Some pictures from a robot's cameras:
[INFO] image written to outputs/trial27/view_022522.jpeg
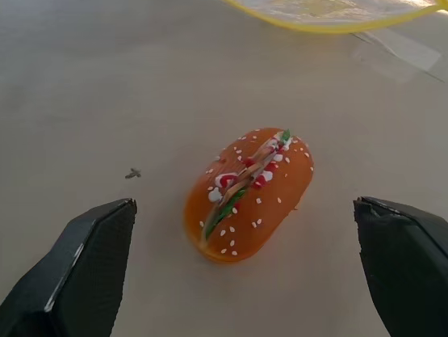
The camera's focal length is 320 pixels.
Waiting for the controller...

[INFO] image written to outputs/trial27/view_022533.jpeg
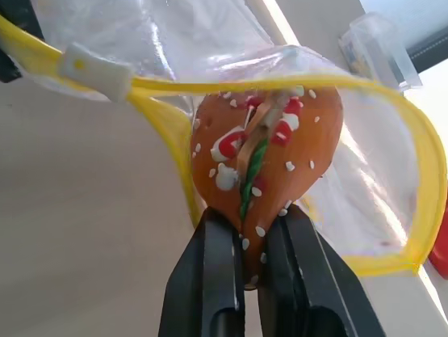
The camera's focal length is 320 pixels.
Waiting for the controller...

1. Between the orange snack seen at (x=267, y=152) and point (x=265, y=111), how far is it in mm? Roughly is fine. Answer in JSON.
{"value_mm": 11}
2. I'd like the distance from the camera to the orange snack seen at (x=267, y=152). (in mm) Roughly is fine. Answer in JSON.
{"value_mm": 74}
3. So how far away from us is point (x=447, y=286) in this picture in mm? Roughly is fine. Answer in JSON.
{"value_mm": 389}
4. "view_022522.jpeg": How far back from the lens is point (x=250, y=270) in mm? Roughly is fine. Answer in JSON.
{"value_mm": 142}
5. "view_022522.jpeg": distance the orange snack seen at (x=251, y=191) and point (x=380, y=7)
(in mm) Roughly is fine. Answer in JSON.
{"value_mm": 265}
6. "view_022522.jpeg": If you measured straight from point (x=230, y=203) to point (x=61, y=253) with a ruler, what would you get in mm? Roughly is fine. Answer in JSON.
{"value_mm": 79}
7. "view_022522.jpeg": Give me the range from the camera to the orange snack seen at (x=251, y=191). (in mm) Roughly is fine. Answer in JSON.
{"value_mm": 136}
